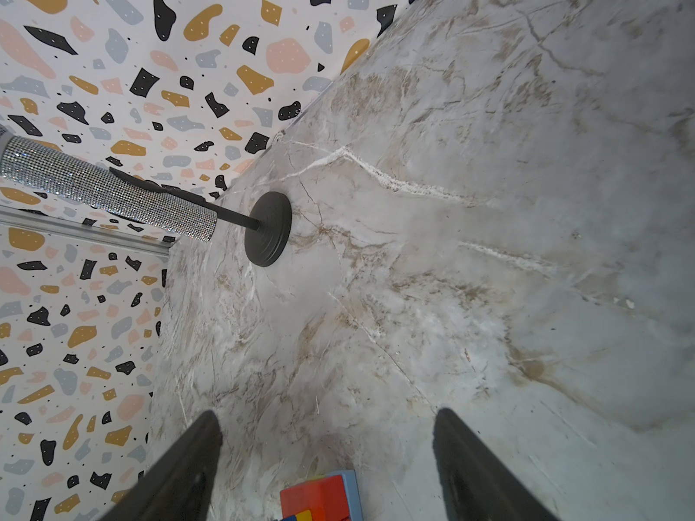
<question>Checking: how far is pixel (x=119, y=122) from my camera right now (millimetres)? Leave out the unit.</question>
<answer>476</answer>
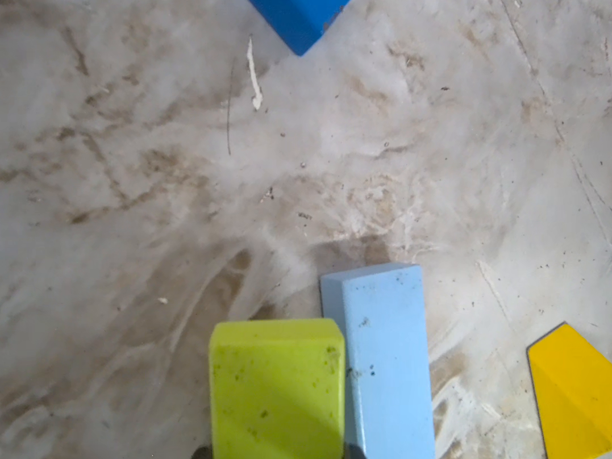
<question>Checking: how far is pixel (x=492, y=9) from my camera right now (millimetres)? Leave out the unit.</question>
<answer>159</answer>
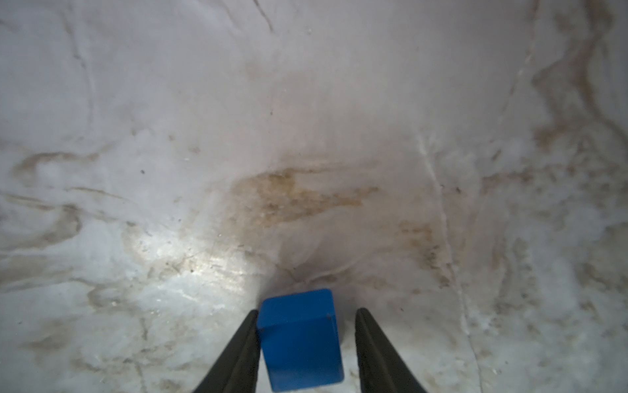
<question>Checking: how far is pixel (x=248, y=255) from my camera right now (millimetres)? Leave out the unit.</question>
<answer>91</answer>
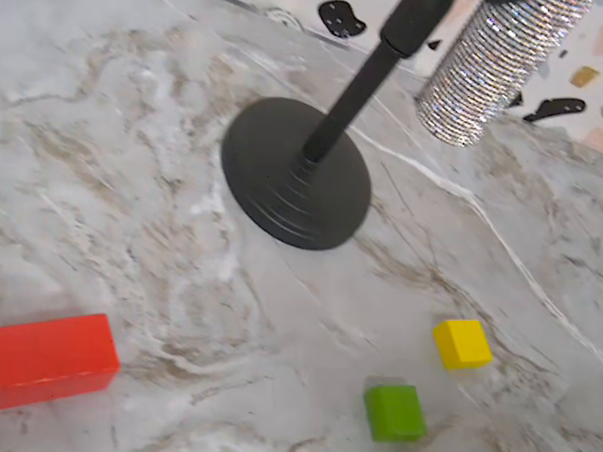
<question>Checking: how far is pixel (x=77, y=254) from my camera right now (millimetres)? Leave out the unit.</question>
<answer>314</answer>
